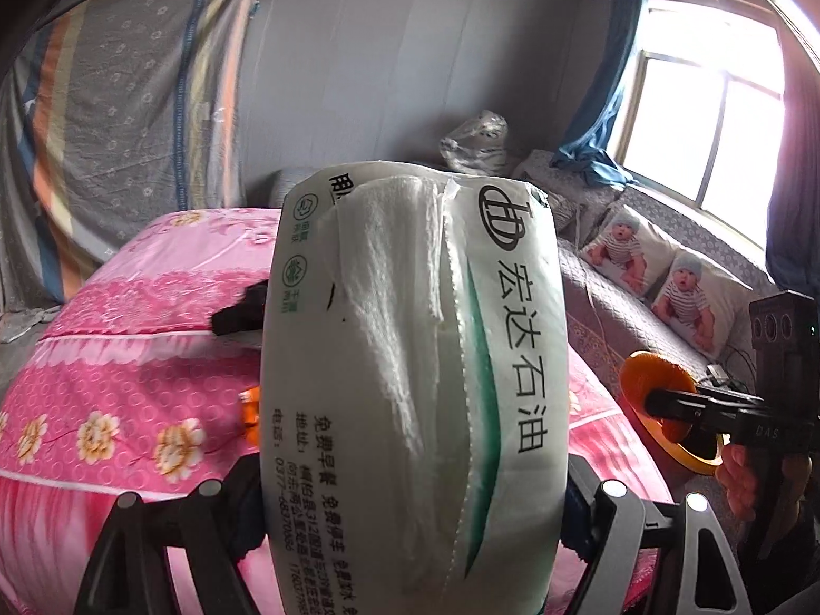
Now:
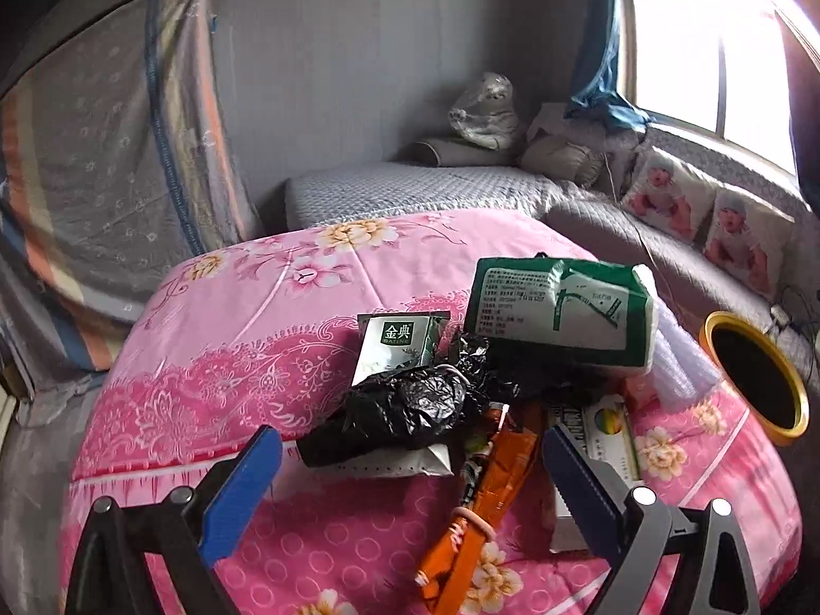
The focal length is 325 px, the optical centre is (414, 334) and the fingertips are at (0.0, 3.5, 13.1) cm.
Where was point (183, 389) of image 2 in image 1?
[148, 290]
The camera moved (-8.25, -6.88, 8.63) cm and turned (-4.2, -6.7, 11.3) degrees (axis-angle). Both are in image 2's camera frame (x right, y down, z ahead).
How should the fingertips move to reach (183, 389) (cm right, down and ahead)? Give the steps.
Same point in image 1: (148, 290)
Lens distortion: too large to triangulate
Depth ≈ 25.3 cm
Right of the camera ≈ -22.3 cm
Down from the camera ≈ 5.3 cm
Offset = (right, down, depth) - fingertips = (-22.3, 5.3, 25.3) - (0.0, 3.5, 13.1) = (-22.3, 1.8, 12.2) cm
Between the fingers? no
